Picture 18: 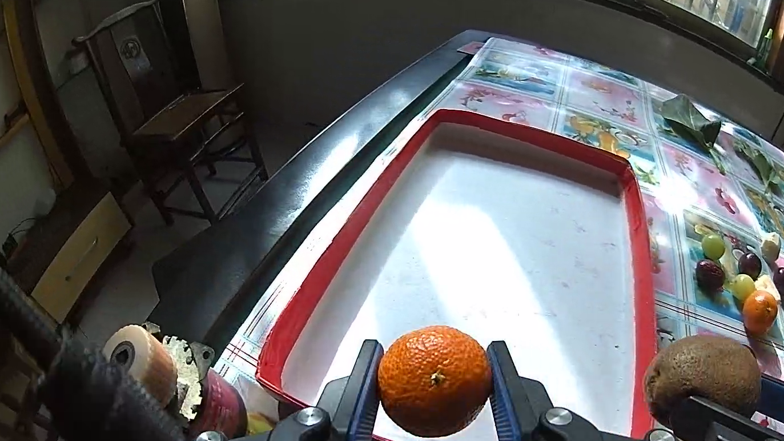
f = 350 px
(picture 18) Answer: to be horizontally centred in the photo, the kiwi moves left.
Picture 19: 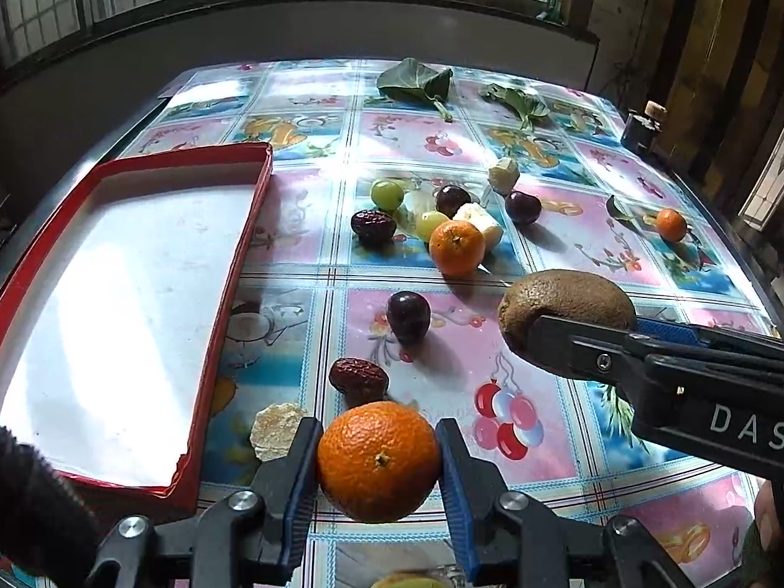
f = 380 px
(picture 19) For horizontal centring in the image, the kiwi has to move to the left.
